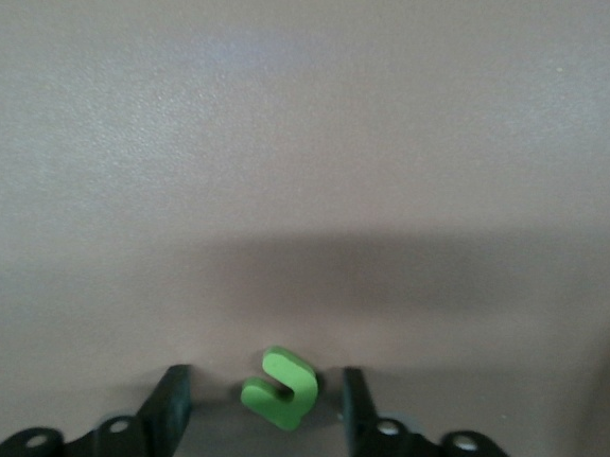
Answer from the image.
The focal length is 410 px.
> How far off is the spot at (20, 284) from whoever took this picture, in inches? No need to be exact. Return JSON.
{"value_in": 6}
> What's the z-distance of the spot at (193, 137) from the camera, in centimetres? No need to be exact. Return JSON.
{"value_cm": 15}
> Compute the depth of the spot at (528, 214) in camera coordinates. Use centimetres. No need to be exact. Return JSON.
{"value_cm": 15}
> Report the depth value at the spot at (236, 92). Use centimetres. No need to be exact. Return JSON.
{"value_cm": 15}
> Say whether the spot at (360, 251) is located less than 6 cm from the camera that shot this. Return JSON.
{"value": false}
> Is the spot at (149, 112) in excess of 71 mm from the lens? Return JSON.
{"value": true}
